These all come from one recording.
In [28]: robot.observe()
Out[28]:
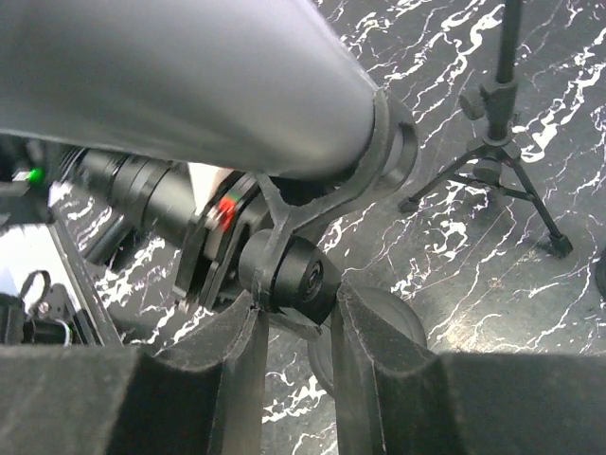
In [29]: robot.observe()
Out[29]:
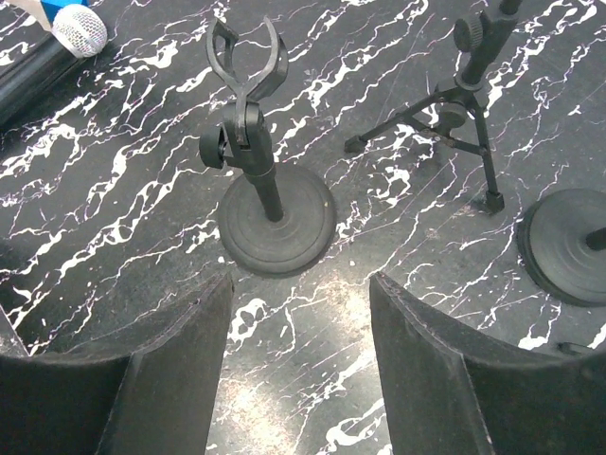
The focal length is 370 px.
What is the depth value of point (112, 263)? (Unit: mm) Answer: 367
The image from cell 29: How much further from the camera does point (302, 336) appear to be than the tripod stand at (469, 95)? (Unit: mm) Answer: 51
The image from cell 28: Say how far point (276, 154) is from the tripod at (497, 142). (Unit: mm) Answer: 268
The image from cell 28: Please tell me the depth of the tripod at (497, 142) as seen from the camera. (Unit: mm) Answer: 296
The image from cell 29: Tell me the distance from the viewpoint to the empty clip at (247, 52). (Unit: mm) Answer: 425
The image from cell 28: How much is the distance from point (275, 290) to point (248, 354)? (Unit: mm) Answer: 31
